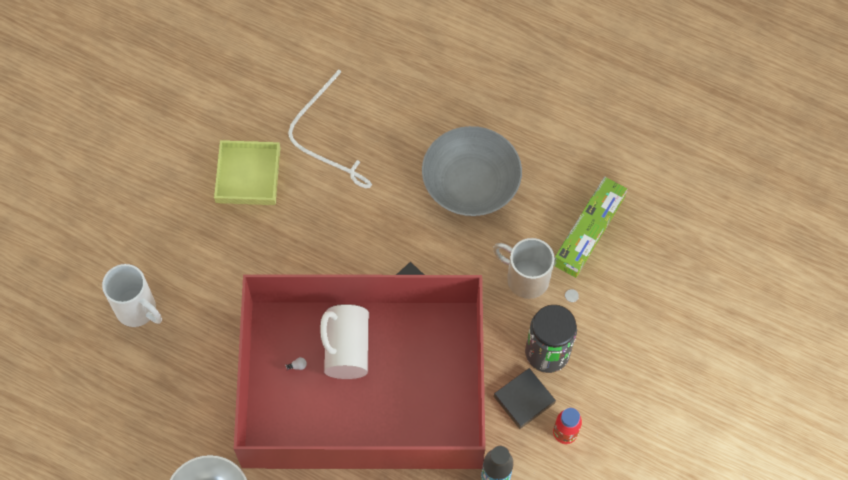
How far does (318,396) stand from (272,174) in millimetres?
431

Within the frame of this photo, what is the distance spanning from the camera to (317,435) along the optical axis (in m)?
2.407

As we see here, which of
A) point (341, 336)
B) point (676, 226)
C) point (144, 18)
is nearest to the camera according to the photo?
point (341, 336)

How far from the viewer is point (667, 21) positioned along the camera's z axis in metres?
2.746

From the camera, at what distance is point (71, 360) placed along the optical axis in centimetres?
246.0

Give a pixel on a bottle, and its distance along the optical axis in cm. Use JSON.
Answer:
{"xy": [497, 464], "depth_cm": 224.1}

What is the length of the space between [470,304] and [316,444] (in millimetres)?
363

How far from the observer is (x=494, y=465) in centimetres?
225.6

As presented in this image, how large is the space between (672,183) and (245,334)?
821 mm

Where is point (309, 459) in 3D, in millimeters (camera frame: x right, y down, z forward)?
(-186, 357, 2333)

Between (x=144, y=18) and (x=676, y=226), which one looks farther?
(x=144, y=18)

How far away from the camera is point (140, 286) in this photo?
2492mm

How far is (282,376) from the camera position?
244.8 cm

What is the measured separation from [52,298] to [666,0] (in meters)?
1.278

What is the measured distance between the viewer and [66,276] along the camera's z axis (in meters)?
2.523

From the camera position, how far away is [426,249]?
2549mm

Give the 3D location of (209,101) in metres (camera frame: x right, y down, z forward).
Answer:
(-0.399, -0.258, 2.667)
